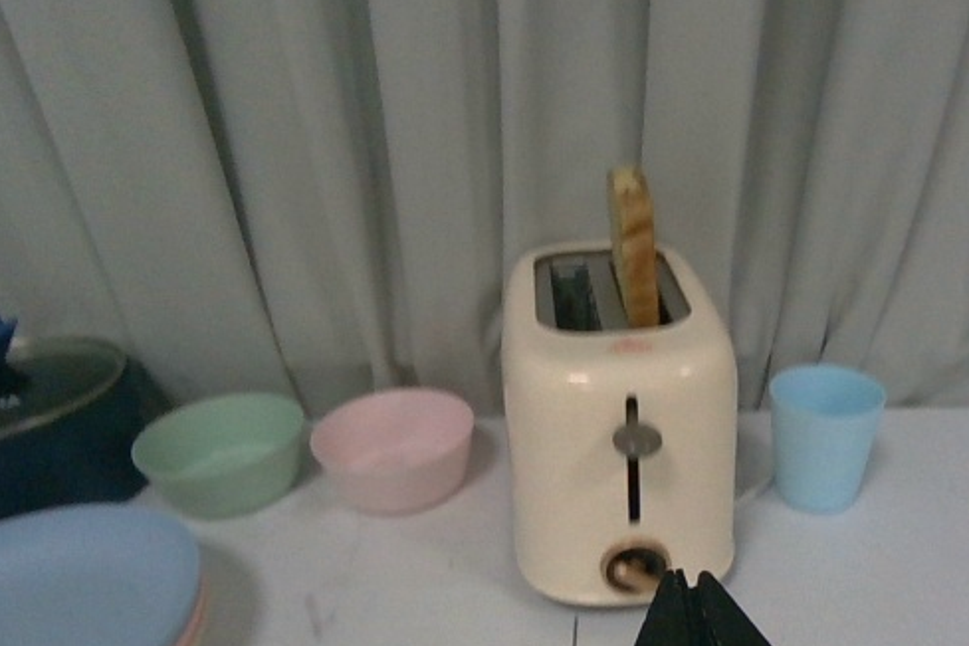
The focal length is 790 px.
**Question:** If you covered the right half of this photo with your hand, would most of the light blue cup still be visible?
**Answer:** No.

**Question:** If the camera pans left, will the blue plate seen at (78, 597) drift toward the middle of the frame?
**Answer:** Yes.

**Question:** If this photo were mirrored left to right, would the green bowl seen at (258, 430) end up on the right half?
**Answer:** Yes.

